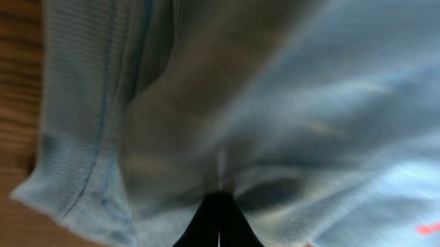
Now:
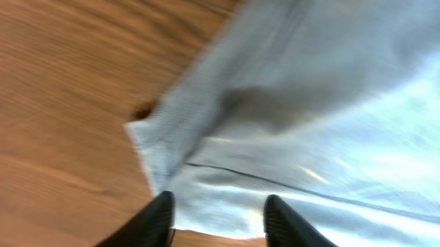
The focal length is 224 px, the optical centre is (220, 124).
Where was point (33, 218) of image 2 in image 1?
out of view
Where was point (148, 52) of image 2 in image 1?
out of view
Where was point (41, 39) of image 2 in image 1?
out of view
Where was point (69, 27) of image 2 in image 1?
out of view
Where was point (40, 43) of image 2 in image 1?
out of view
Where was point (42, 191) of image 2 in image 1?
out of view
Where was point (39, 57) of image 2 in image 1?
out of view
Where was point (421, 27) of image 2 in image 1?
out of view
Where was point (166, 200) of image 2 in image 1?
on the gripper
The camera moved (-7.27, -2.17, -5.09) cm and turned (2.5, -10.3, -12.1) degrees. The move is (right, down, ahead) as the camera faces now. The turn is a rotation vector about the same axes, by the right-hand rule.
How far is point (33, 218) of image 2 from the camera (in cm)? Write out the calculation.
Match in image 1: out of view, so can't triangulate
Depth by eye: about 25.0 cm
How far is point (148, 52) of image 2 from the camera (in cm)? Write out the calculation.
Match in image 1: out of view, so can't triangulate
Depth by eye: about 11.2 cm
